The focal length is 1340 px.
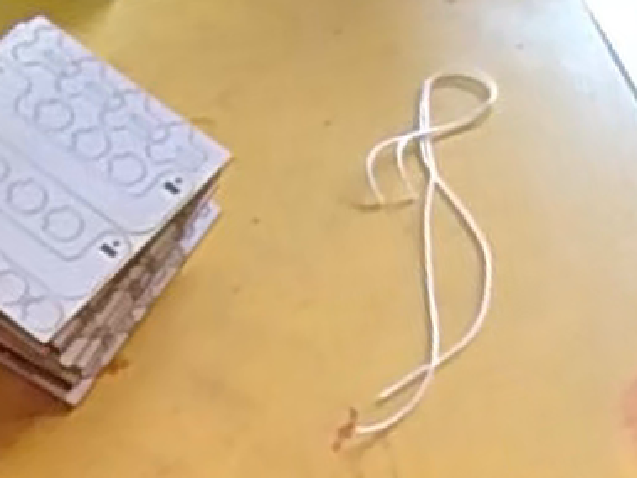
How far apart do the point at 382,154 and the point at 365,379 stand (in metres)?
0.118

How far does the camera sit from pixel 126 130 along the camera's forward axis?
0.486 metres

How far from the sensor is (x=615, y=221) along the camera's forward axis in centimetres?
54.2

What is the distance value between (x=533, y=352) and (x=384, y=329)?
0.185ft

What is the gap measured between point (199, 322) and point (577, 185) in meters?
0.172

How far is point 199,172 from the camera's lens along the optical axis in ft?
1.584

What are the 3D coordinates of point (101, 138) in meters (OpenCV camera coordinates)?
(-0.076, -0.035, 0.483)

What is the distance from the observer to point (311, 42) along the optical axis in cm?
62.7

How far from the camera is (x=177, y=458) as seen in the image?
0.460 metres

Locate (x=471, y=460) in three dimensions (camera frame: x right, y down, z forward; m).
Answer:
(0.053, 0.076, 0.456)

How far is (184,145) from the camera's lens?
19.16 inches

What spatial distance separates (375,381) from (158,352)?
0.080m

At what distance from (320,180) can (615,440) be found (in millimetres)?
168

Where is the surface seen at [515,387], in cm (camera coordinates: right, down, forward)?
(7.1, 5.4, 47.9)

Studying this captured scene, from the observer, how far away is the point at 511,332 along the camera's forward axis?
0.497 m

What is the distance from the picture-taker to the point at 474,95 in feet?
1.938

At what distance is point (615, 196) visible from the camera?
554mm

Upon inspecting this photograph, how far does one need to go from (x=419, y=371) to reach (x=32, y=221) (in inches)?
5.75
